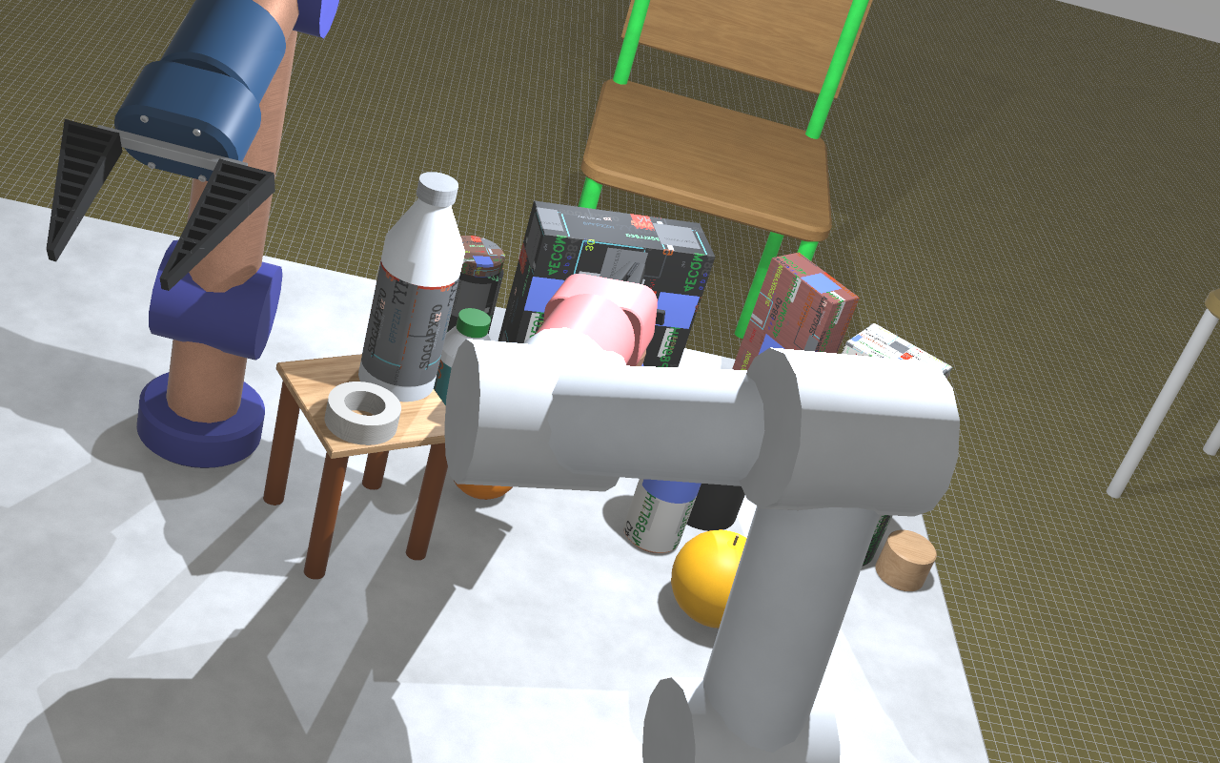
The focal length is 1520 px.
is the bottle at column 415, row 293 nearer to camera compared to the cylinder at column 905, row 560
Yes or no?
yes

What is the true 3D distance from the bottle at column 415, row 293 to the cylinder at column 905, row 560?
0.5 metres or so.

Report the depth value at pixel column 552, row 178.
Somewhere near 3.5 metres.

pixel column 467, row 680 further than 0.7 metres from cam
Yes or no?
yes

